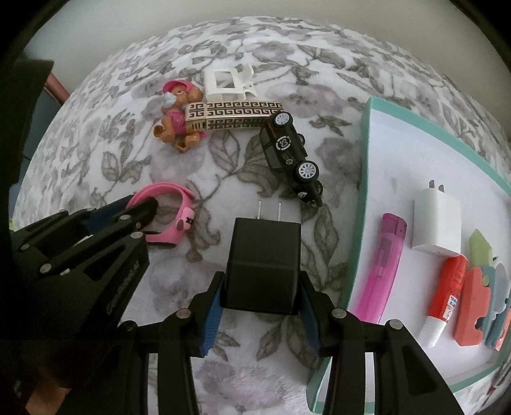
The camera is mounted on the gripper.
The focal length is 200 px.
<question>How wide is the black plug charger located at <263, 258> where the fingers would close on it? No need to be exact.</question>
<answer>Around 4 cm across.</answer>
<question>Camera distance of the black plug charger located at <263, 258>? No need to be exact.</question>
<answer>10 cm, roughly.</answer>
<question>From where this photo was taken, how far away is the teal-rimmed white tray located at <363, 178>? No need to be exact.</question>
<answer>Maybe 11 cm.</answer>
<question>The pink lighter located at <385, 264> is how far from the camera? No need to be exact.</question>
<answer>Roughly 11 cm from the viewpoint.</answer>
